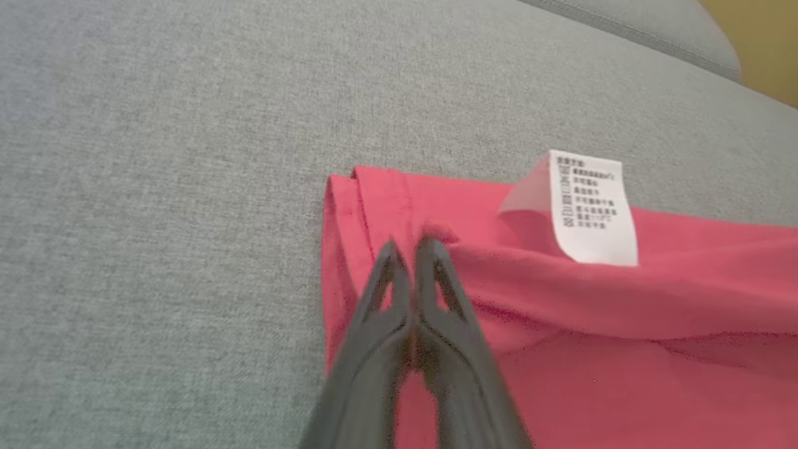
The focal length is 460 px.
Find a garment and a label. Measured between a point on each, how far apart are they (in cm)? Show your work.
Garment: at (700, 383), depth ≈ 17.3 cm
Label: at (593, 209), depth ≈ 13.1 cm
Offset in the image plane ≈ 9.0 cm
Depth offset = 17.3 - 13.1 = 4.2 cm
Straight-line distance = sqrt(offset in the image plane^2 + depth offset^2) = sqrt(9.0^2 + 4.2^2) = 9.9 cm
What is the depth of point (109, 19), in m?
0.184
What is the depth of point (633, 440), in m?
0.149
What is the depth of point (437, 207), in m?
0.165
